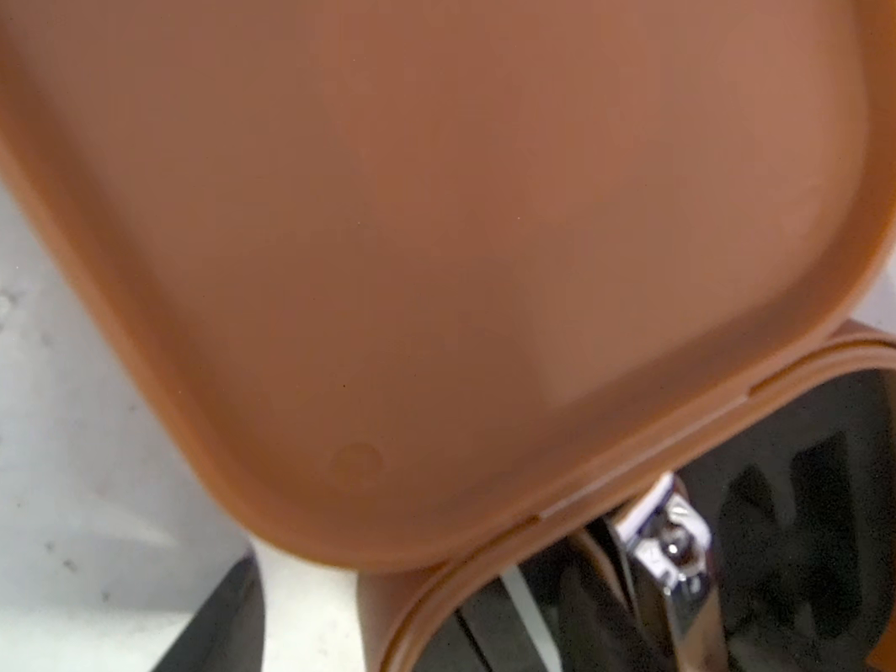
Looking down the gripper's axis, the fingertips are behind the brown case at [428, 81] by 0.6 centimetres.
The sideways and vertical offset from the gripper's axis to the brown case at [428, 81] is 0.1 centimetres right and 7.6 centimetres up.
